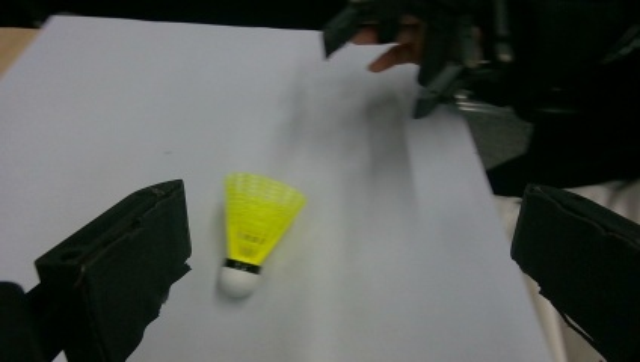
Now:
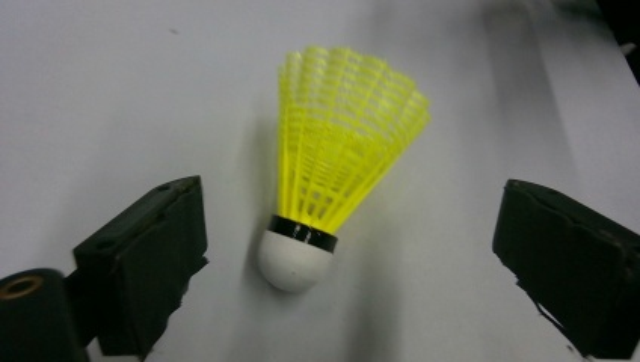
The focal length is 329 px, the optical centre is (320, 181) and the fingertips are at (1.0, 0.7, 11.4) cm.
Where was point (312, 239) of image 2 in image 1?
[248, 268]
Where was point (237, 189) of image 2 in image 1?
[210, 246]
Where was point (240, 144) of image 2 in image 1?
[211, 219]
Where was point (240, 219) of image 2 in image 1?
[213, 263]
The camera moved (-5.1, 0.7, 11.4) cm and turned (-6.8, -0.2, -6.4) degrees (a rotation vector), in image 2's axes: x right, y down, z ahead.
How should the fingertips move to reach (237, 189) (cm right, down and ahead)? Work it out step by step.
Same point in image 1: (210, 246)
Lens distortion: small
Without the rotation = (210, 246) rotated by (6.8, 0.2, 6.4) degrees = (208, 194)
Parallax in x = 208 - 237 = -29 px
Pixels from centre = 208 - 320 = -112 px
Depth = (focal length × move right - pixels from centre × move ahead) / parallax = (329 × (-5.1) - (-112) × 11.4) / (-29) = (-1677.9 - (-1276.8)) / (-29) = -401.1 / (-29) = 13.8 cm
Right of the camera = (x - centre x) × depth / focal length = (237 - 320) × 13.8 / 329 = -3.5 cm
Down from the camera = (y - centre y) × depth / focal length = (189 - 181) × 13.8 / 329 = 0.3 cm
Offset = (right, down, depth) - fingertips = (-3.5, 0.3, 13.8) - (1.0, 0.7, 11.4) = (-4.5, -0.4, 2.4) cm
Would the fingertips close on that exact spot? no
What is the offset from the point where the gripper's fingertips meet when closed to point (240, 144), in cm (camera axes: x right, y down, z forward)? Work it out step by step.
Same point in image 1: (211, 219)
Lens distortion: small
Without the rotation = (211, 219) rotated by (6.8, 0.2, 6.4) degrees = (211, 168)
Parallax in x = 211 - 240 = -29 px
Pixels from centre = 211 - 320 = -109 px
Depth = (focal length × move right - pixels from centre × move ahead) / parallax = (329 × (-5.1) - (-109) × 11.4) / (-29) = (-1677.9 - (-1242.6)) / (-29) = -435.3 / (-29) = 15.0 cm
Right of the camera = (x - centre x) × depth / focal length = (240 - 320) × 15.0 / 329 = -3.6 cm
Down from the camera = (y - centre y) × depth / focal length = (144 - 181) × 15.0 / 329 = -1.7 cm
Offset = (right, down, depth) - fingertips = (-3.6, -1.7, 15.0) - (1.0, 0.7, 11.4) = (-4.6, -2.4, 3.6) cm
Would the fingertips close on that exact spot? no
